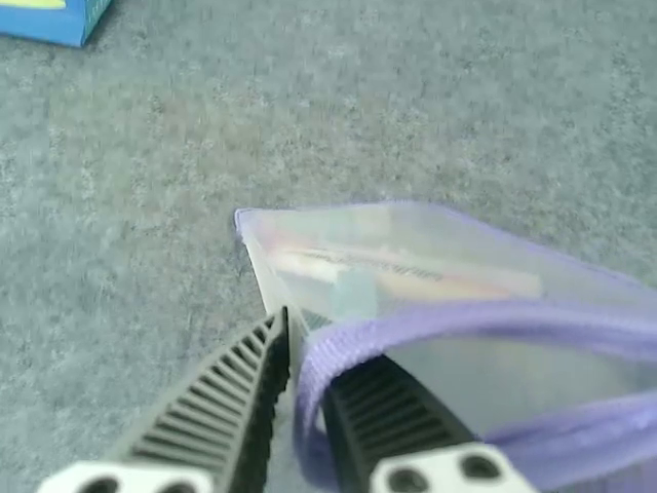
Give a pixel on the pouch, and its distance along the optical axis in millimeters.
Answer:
(411, 277), 255 millimeters

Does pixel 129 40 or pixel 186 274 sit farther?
pixel 129 40

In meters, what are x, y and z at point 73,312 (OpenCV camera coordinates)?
(-0.148, 0.039, 0.272)

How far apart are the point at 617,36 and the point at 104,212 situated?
41.6cm

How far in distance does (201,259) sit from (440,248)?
14.6cm

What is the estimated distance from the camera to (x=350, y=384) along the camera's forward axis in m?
0.104

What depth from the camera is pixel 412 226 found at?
0.282 m

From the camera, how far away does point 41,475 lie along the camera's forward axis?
238 mm

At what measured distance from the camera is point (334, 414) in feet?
0.327

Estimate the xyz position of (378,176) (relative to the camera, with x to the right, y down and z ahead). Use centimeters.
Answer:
(3.6, -4.8, 31.8)

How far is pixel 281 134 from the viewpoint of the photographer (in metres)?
0.328

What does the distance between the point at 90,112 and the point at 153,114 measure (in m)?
0.044

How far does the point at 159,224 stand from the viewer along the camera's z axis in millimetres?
296

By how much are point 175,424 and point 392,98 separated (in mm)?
306

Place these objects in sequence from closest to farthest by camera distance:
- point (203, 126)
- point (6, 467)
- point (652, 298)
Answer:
point (6, 467) < point (652, 298) < point (203, 126)

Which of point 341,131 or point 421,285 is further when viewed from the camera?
point 341,131

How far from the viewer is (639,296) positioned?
281 mm

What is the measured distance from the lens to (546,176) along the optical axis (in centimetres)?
32.2
